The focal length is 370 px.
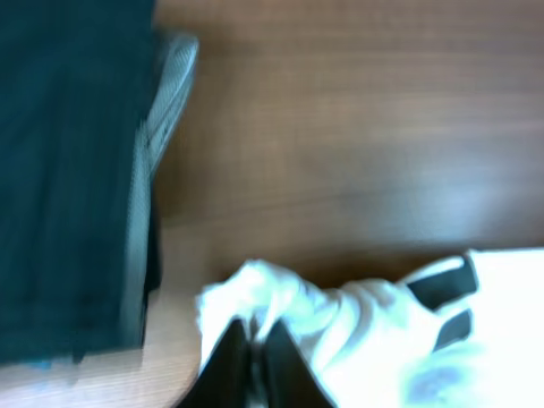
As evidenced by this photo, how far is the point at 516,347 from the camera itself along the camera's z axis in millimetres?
352

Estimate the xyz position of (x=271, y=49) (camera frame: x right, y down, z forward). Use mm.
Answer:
(-1, -133, 316)

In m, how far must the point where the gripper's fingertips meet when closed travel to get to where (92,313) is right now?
0.097

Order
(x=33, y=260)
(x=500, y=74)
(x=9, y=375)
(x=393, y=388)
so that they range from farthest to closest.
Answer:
(x=500, y=74)
(x=393, y=388)
(x=9, y=375)
(x=33, y=260)

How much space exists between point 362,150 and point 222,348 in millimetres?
286

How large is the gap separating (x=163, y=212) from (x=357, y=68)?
8.38 inches

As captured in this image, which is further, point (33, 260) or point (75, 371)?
point (75, 371)

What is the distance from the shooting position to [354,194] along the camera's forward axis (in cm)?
33.1

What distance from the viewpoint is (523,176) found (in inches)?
14.79

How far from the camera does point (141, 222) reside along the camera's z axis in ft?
0.609

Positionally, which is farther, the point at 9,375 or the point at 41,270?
the point at 9,375

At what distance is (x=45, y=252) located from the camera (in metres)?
0.152

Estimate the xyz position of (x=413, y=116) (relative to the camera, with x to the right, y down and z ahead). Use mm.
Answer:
(131, -82, 347)

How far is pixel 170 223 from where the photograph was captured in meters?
0.293

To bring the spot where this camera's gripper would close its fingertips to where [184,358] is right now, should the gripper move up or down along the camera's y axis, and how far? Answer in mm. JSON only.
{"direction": "down", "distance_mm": 91}

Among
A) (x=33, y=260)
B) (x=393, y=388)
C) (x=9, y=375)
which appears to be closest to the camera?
(x=33, y=260)

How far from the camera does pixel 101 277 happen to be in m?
0.157

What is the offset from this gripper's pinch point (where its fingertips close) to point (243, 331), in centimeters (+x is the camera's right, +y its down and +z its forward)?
(-0.2, -0.5, -1.2)

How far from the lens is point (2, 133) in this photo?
155 mm

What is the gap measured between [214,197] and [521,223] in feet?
1.007

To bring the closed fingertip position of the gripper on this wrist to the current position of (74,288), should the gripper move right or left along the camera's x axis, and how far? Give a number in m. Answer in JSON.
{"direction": "left", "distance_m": 0.080}

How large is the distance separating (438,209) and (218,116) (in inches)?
8.69

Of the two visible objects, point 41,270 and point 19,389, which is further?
point 19,389

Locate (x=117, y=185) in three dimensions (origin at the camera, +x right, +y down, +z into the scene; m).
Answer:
(-0.071, -0.009, 0.167)

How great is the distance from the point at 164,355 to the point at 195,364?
0.026m

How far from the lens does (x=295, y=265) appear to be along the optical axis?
0.317 meters

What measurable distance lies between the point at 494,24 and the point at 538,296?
0.269 m
